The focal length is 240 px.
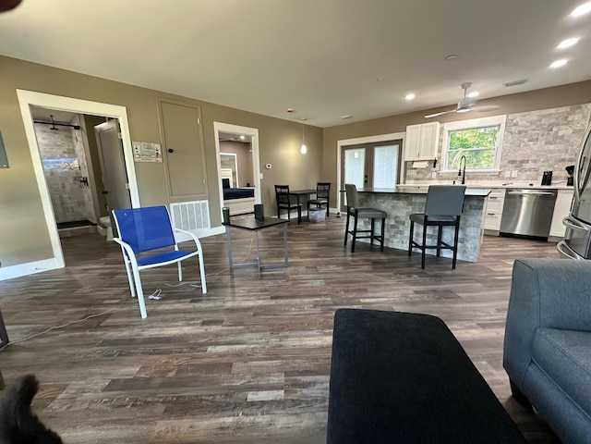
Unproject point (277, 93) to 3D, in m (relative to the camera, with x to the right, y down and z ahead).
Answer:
(-0.32, -2.29, 4.25)

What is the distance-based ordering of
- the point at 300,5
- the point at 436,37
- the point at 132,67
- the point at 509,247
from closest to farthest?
the point at 300,5, the point at 436,37, the point at 132,67, the point at 509,247

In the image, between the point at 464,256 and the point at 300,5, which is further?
the point at 464,256

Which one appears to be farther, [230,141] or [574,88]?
[230,141]

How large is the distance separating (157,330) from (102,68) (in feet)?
11.4

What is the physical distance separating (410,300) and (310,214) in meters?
4.28

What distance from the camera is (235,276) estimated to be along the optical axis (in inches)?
113

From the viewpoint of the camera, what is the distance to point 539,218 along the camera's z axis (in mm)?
3979

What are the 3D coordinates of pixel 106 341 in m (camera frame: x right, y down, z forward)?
(-1.40, 0.89, 1.76)

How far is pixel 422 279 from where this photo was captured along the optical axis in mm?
2674

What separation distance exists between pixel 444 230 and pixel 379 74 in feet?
8.05

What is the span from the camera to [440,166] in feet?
17.4

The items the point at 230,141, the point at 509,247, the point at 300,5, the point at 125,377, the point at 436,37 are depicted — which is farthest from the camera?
the point at 230,141

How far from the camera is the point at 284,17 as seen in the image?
7.16 ft

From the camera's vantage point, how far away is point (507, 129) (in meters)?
4.47

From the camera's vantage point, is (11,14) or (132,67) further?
(132,67)

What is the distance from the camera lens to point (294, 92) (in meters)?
4.16

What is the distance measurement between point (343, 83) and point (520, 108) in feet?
11.1

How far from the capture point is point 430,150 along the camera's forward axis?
5.32 meters

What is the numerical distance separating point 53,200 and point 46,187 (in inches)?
132

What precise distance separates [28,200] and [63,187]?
3.35m

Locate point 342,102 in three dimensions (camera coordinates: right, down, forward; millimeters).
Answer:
(941, -2413, 4789)

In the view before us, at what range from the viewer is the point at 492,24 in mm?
2328
